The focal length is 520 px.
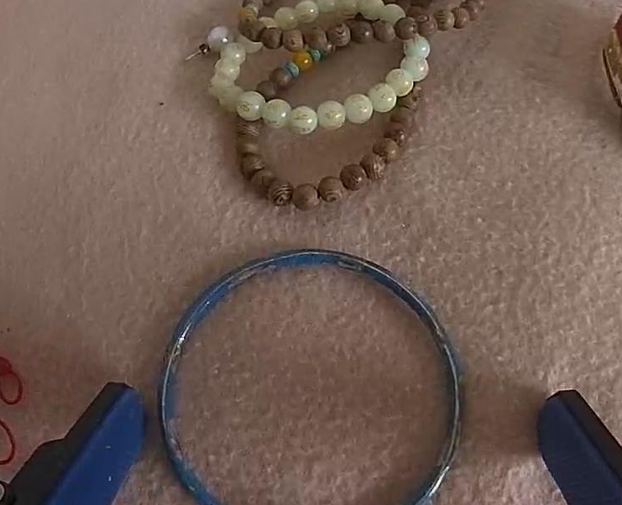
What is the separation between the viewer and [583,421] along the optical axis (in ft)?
0.29

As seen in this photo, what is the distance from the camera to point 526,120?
0.14m

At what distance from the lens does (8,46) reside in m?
0.17

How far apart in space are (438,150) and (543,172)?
0.03 meters

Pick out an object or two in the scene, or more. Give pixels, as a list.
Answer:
- blue bangle (175, 372)
- pale bead bracelet (334, 116)

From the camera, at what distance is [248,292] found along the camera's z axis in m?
0.12

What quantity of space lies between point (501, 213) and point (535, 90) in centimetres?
4.7

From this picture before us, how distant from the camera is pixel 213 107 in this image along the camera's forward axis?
0.477ft

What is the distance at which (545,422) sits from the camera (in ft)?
0.33

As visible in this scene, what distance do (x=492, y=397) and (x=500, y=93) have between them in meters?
0.09

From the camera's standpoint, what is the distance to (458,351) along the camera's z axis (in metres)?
0.12

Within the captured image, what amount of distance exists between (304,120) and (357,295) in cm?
4.7

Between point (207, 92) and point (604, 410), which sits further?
point (207, 92)

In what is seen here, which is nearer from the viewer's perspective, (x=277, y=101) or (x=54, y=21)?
(x=277, y=101)

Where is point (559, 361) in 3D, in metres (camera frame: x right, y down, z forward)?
(0.059, 0.026, 0.111)

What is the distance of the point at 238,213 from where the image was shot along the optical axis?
0.433ft

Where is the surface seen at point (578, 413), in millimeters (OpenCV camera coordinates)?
(54, 33, 91)

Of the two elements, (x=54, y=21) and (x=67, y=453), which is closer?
(x=67, y=453)
